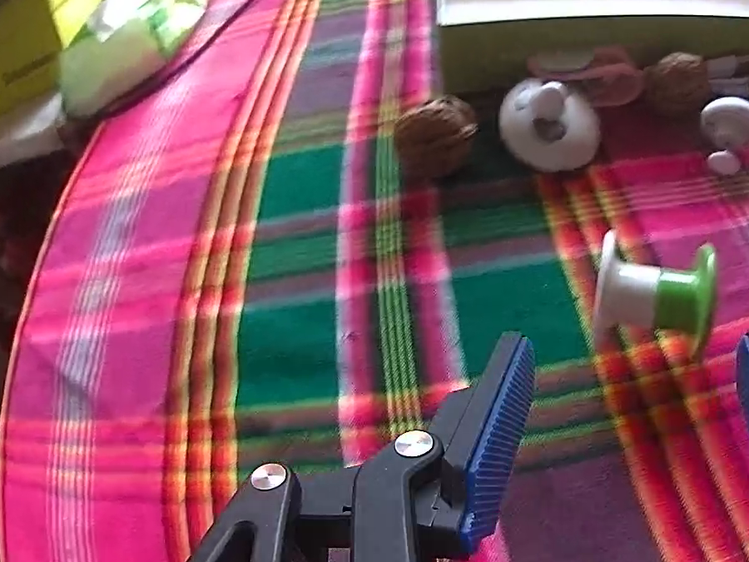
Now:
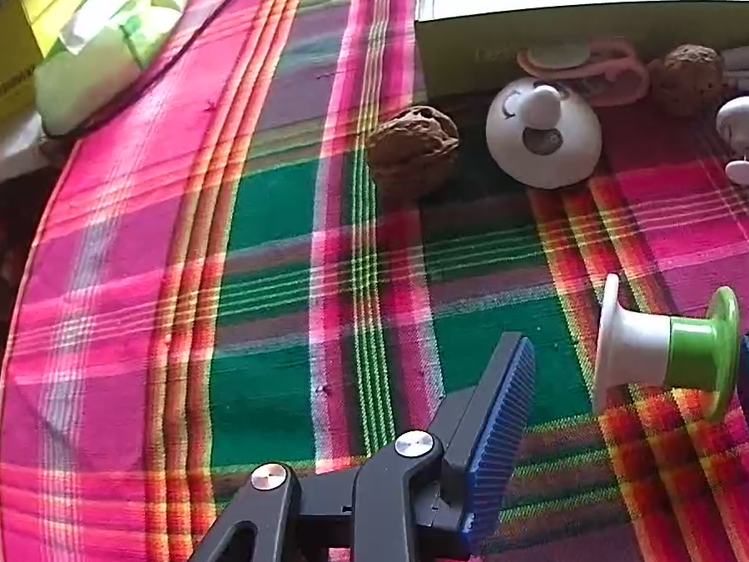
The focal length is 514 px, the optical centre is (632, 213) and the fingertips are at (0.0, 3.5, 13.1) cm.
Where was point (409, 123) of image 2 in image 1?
[434, 110]
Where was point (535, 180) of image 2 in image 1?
[542, 163]
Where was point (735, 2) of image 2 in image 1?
[721, 17]
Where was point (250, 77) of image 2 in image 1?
[274, 72]
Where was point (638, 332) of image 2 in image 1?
[631, 281]
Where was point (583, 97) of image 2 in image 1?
[584, 97]
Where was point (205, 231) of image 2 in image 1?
[236, 203]
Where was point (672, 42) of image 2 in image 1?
[663, 50]
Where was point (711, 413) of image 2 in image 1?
[694, 354]
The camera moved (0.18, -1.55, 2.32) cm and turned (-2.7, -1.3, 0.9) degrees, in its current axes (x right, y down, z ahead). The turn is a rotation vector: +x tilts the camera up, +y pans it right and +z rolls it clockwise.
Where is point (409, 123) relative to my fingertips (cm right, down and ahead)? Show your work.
In image 1: (434, 110)
Lens distortion: noticeable, but triangulation still works here
Corrected for the turn = (434, 110) rotated by (2.7, 1.3, -0.9) degrees = (444, 89)
Disparity in x = 444 - 409 = 35 px
Pixels from centre = 444 - 632 = -188 px
Depth = (focal length * move right - pixels from centre * move ahead) / disparity = (514 * 0.18 - (-188) * 2.32) / 35 = (92.52 - (-436.16)) / 35 = 528.68 / 35 = 15.1 cm
Right of the camera ~ -7.1 cm
Down from the camera ~ -2.9 cm
From the fingertips = (right, down, depth) - fingertips = (-7.1, -2.9, 15.1) - (0.0, 3.5, 13.1) = (-7.1, -6.4, 2.0) cm
Would closing now pinch that exact spot? no
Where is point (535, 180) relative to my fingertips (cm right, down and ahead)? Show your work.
In image 1: (542, 163)
Lens distortion: small
Corrected for the turn = (542, 163) rotated by (2.7, 1.3, -0.9) degrees = (553, 140)
Disparity in y = 140 - 180 = -40 px
Pixels from centre = 140 - 213 = -73 px
Depth = (focal length * move down - pixels from centre * move ahead) / disparity = (514 * (-1.55) - (-73) * 2.32) / (-40) = (-796.7 - (-169.36)) / (-40) = -627.34 / (-40) = 15.7 cm
Right of the camera = (x - centre x) * depth / focal length = (535 - 632) * 15.7 / 514 = -3.0 cm
Down from the camera = (y - centre y) * depth / focal length = (180 - 213) * 15.7 / 514 = -1.0 cm
From the fingertips = (right, down, depth) - fingertips = (-3.0, -1.0, 15.7) - (0.0, 3.5, 13.1) = (-3.0, -4.5, 2.6) cm
Would closing now pinch that exact spot? no
